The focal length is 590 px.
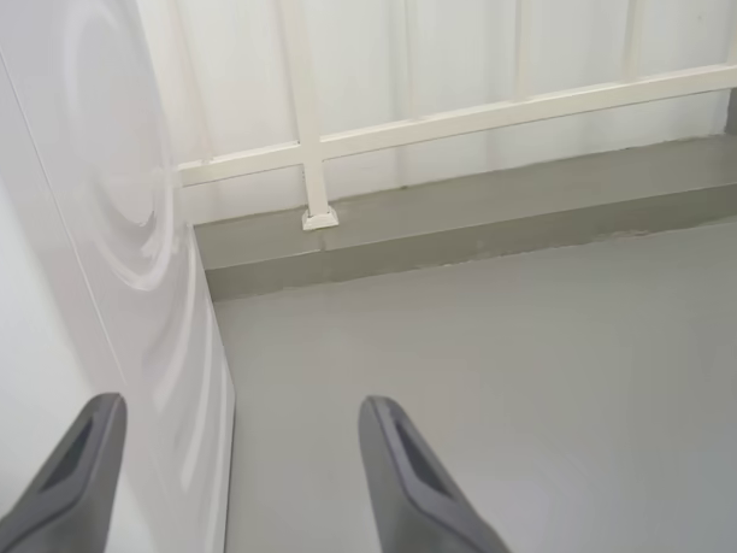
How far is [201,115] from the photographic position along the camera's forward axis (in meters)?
1.199

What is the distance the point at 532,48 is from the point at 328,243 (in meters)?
0.501

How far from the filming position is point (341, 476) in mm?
723

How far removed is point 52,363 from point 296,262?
2.843ft

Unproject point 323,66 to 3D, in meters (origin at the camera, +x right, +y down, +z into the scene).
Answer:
(-0.093, -0.396, 1.206)

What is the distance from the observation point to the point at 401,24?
119.3 centimetres

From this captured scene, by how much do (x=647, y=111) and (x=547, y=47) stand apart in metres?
0.296

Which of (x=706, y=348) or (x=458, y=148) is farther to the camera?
(x=458, y=148)

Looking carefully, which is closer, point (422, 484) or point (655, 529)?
point (422, 484)

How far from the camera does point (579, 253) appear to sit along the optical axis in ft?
3.908

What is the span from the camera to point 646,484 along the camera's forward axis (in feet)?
2.263

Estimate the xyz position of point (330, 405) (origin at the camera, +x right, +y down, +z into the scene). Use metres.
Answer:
(-0.053, 0.184, 0.856)

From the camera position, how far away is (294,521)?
66.3 centimetres

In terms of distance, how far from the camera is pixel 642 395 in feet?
2.704

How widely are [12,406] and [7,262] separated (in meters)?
0.098

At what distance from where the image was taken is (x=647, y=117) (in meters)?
1.405

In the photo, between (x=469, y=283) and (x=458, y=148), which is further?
(x=458, y=148)
